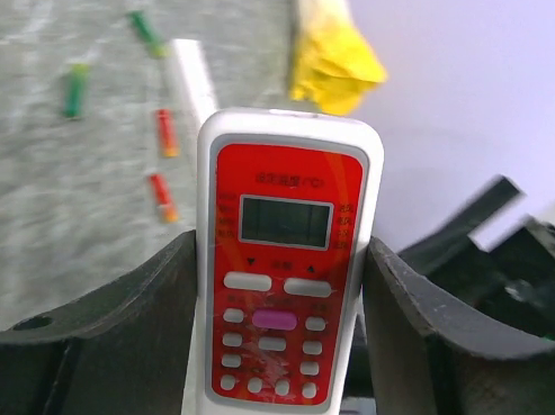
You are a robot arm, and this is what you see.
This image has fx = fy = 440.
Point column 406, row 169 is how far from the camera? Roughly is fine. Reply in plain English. I'd say 74 cm.
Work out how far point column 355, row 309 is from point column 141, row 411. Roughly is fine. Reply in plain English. That's roughly 7 cm.
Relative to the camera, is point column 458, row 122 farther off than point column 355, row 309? Yep.
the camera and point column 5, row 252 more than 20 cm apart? Yep.
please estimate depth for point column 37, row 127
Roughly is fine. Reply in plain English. The depth is 31 cm.
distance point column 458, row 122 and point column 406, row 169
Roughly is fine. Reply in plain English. 11 cm
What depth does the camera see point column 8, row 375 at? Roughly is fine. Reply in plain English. Depth: 5 cm.
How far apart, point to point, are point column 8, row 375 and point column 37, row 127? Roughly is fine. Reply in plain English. About 30 cm apart.
